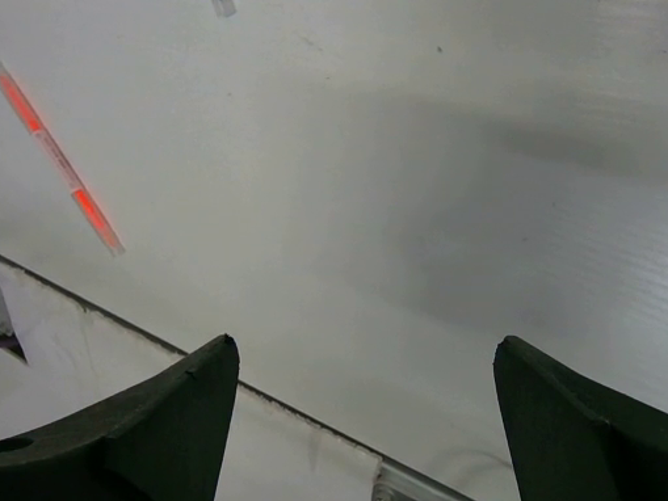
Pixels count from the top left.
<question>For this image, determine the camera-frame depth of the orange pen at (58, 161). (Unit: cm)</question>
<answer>Roughly 38.1 centimeters.</answer>
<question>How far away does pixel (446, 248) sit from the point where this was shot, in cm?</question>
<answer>Roughly 23.8 centimeters.</answer>
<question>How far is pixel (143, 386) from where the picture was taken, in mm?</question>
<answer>Roughly 106 millimeters.</answer>
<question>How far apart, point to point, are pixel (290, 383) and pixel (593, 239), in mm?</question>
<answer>Roughly 214 millimeters.</answer>
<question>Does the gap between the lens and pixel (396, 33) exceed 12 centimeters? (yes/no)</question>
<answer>Yes.</answer>
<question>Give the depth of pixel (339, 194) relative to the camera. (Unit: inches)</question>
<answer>Roughly 10.2 inches.</answer>
